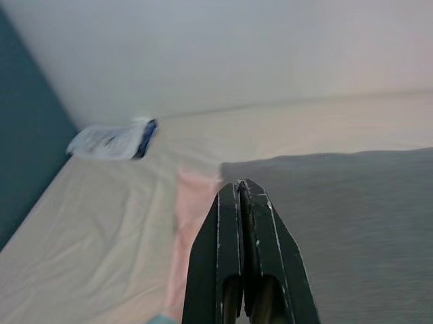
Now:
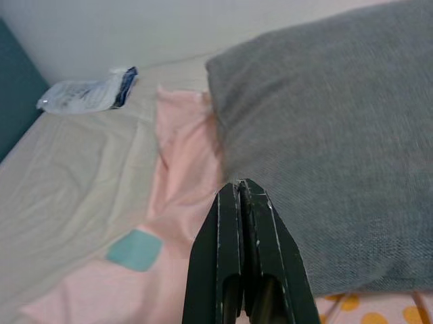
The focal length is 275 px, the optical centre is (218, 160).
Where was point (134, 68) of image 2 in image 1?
[154, 120]
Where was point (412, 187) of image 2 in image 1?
out of view
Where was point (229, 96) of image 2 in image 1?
hidden
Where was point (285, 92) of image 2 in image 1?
hidden
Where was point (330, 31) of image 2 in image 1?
[313, 191]
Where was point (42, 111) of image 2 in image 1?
[71, 154]
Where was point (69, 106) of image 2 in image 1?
[95, 152]
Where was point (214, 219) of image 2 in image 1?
on the gripper
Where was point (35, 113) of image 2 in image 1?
[65, 157]
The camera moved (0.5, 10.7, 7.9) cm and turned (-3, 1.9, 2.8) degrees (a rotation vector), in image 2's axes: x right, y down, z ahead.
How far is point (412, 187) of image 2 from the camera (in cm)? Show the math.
In image 1: out of view, so can't triangulate
Depth ≈ 12.4 cm
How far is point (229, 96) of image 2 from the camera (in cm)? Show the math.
In image 1: hidden, so can't triangulate
Depth ≈ 24.2 cm
